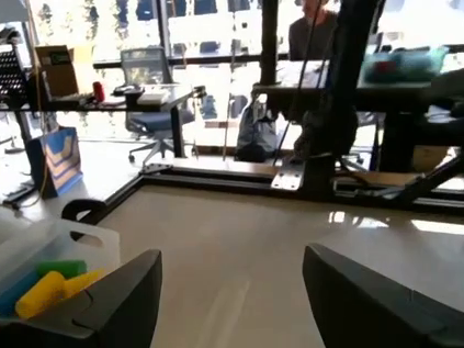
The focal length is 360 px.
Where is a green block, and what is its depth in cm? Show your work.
Pixel: (71, 268)
Edge pixels: (36, 269), (86, 269)
Span in pixels = 86 − 36 = 50 px
Physical span ≈ 6.4 cm
Distance from the camera = focal length × physical span / span in pixels = 360 × 6.4 / 50 = 46.1 cm
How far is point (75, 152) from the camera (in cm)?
312.2
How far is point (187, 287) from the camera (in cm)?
46.5
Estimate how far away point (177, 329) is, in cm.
40.0
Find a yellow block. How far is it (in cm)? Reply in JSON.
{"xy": [45, 294], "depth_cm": 41.7}
